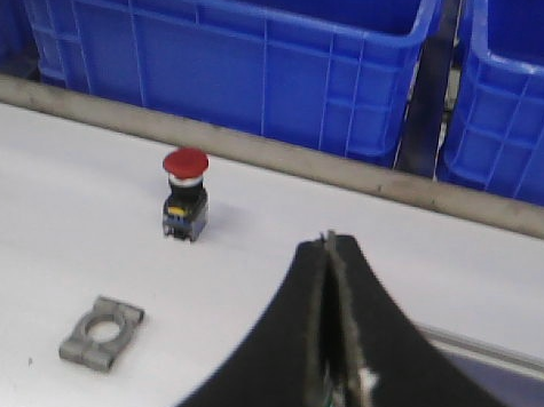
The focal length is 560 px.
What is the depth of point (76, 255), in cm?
48.0
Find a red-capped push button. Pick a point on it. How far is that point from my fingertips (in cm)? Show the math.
Where the fingertips would meet: pixel (331, 282), depth ≈ 11.7 cm
Red-capped push button: pixel (184, 164), depth ≈ 48.2 cm
Ahead = object depth - fingertip depth = 48.2 - 11.7 = 36.5 cm
Right of the fingertips ≈ -11.6 cm
Down from the fingertips ≈ -0.1 cm
Distance = sqrt(ahead^2 + right^2 + down^2) = sqrt(36.5^2 + (-11.6)^2 + (-0.1)^2) = 38.3 cm
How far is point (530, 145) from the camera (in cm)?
53.0
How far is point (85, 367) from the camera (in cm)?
39.3
